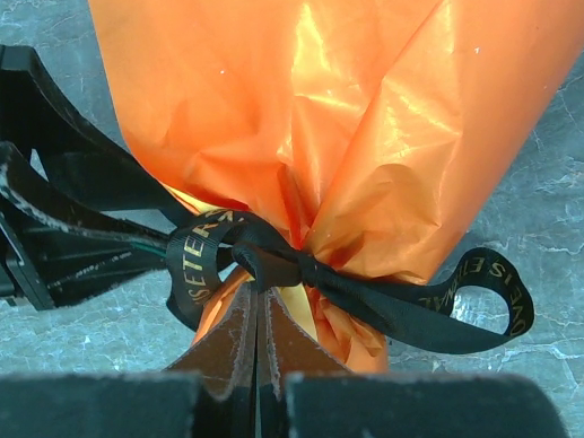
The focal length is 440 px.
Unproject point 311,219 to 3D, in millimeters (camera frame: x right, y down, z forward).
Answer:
(9, 0, 204)

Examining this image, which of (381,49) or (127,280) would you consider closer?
(381,49)

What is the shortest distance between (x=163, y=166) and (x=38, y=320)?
0.228 m

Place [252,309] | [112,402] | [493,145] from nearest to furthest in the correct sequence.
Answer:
1. [112,402]
2. [252,309]
3. [493,145]

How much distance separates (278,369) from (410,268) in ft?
0.368

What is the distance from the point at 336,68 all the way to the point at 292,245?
0.274ft

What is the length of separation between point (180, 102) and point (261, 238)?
0.253ft

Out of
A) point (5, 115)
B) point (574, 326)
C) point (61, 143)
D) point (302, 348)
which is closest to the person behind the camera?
point (302, 348)

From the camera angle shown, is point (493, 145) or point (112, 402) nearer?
point (112, 402)

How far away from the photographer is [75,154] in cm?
22.8

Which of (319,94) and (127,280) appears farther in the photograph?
(127,280)

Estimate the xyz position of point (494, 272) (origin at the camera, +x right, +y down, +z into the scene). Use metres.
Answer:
(0.109, 0.029, 0.243)

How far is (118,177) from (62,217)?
6.9 centimetres

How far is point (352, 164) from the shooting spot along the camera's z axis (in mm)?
175

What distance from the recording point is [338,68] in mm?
203

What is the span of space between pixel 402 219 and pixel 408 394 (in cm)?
14.3

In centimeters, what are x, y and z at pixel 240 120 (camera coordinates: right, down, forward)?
(-2.5, -4.7, 21.2)

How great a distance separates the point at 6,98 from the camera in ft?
0.629

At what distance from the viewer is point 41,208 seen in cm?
17.0

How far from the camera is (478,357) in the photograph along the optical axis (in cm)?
25.9

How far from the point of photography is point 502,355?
25.6 cm

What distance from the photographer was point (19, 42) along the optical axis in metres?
0.329

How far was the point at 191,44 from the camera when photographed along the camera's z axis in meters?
0.195
